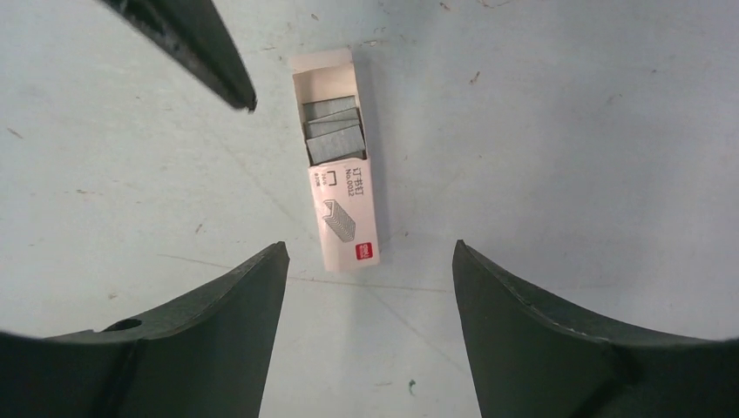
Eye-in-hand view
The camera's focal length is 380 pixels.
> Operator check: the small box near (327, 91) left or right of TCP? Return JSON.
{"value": "left"}
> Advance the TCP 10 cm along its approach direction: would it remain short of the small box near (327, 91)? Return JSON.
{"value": false}
